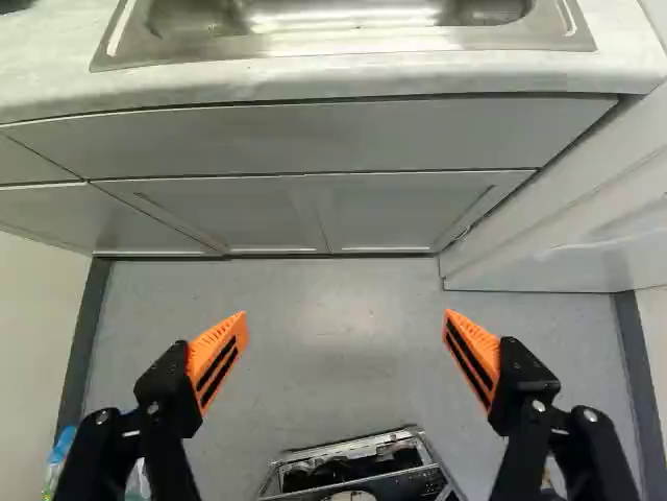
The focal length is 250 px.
what is distance of the point at column 536, row 317 to the camera
In m, please. Answer in JSON.
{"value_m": 1.030}
Please report the distance between the lens and the point at column 584, row 331. In m, please. Answer in JSON.
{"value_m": 1.014}
What's the distance to the flat grey cabinet fronts at column 313, row 209 from the camera position? In m, please. Answer in JSON.
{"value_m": 0.642}
Does the point at column 534, row 452 or the point at column 334, row 305 sit farther from the camera? Answer in JSON.
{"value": "point at column 334, row 305"}
Quick one: depth of the point at column 388, row 240? In m, please. Answer in JSON.
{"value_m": 0.885}
I want to know how far the flat grey cabinet fronts at column 313, row 209 is from the point at column 584, row 331. In m, please. Answer in JSON.
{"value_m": 1.208}
Estimate how far from the lens the point at column 166, row 247 is. In m, please. Answer in JSON.
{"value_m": 0.959}
